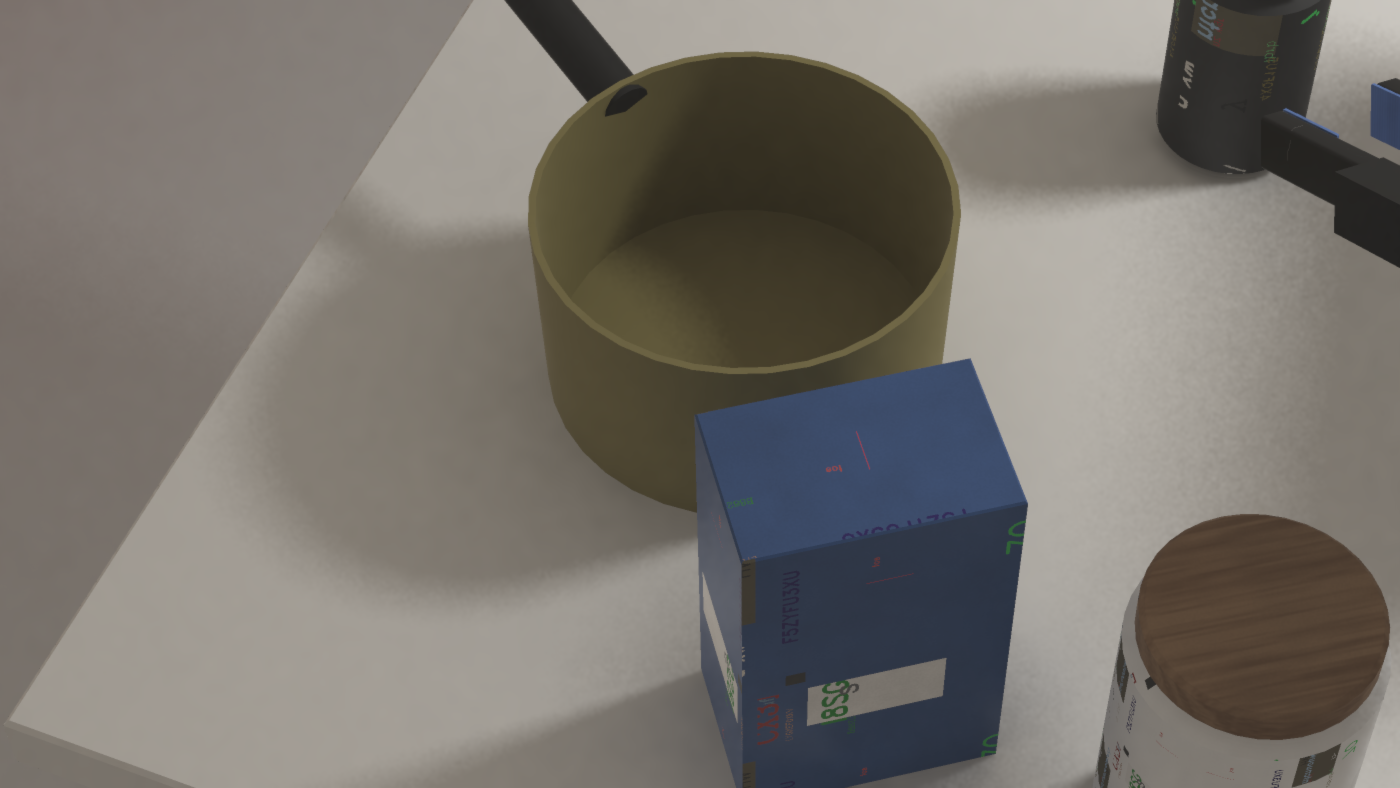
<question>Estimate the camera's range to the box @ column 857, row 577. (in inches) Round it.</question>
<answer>37</answer>
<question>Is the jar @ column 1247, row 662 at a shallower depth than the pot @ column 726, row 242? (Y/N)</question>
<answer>Y</answer>
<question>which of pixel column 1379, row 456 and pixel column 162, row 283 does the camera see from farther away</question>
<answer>pixel column 162, row 283</answer>
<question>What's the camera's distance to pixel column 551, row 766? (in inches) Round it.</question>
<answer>42</answer>
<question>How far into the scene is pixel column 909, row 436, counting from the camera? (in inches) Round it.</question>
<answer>38</answer>
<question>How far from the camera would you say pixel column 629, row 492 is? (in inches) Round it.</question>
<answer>45</answer>
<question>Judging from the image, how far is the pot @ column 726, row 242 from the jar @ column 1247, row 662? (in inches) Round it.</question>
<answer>15</answer>
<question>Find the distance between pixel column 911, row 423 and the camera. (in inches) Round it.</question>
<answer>38</answer>
